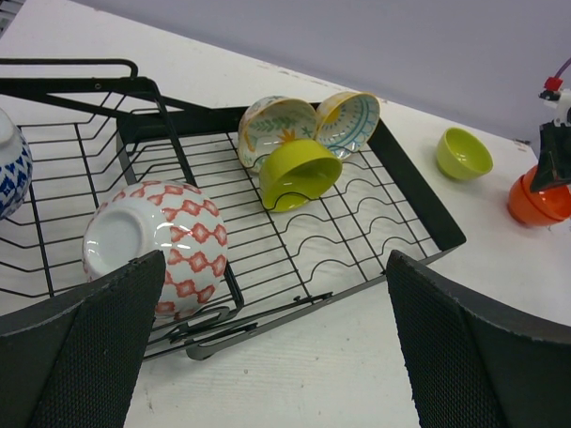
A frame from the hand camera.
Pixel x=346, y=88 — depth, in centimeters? 74.6 centimeters or so.
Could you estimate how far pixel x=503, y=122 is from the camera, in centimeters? Maybe 87.2 centimeters.
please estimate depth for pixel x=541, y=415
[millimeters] I'd say 56 millimeters.
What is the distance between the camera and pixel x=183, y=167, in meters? I'd estimate 0.342 meters.
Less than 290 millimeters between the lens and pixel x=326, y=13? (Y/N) N
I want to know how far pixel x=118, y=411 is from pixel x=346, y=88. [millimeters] I'd say 729 millimeters.
